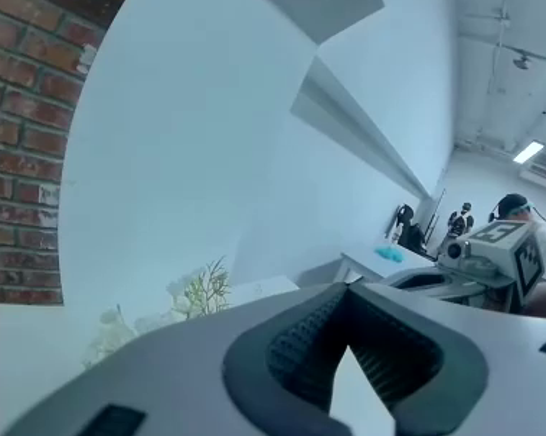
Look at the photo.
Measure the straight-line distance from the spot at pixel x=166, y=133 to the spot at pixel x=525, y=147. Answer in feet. ~14.7 feet
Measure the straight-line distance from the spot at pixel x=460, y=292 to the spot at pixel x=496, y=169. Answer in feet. ~18.1 feet
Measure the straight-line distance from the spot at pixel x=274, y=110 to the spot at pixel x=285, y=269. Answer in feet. ~3.0 feet
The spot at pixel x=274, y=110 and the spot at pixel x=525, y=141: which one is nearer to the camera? the spot at pixel x=274, y=110
